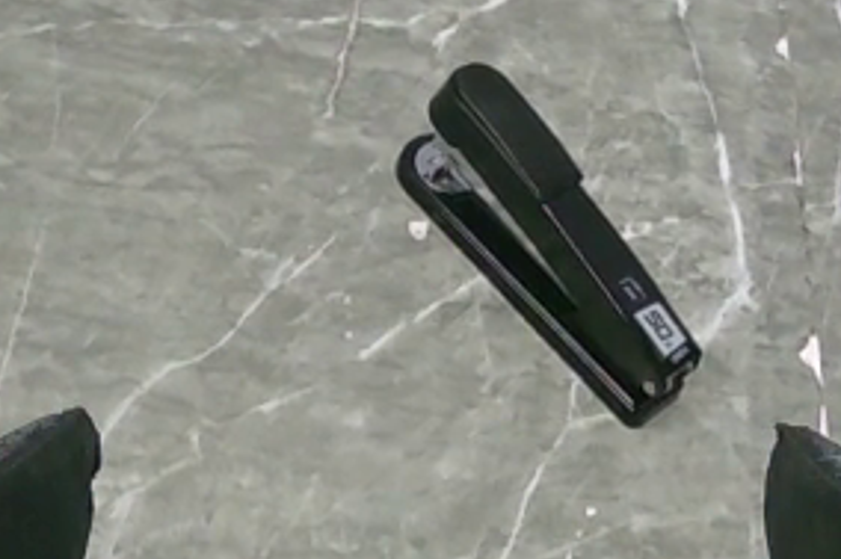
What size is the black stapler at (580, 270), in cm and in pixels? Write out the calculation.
True span ≈ 14.4 cm
Endpoints: (430, 106), (682, 381)
Apparent span = √((682 - 430)² + (381 - 106)²) = 373 px
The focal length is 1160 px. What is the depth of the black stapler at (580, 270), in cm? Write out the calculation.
Depth = focal length × true span / apparent span = 1160 × 14.4 / 373 = 44.8 cm
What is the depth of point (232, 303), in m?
0.433
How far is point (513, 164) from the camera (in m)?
0.438
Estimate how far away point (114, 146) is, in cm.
45.8
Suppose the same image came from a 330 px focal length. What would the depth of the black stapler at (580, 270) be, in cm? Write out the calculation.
Depth = focal length × true span / apparent span = 330 × 14.4 / 373 = 12.7 cm
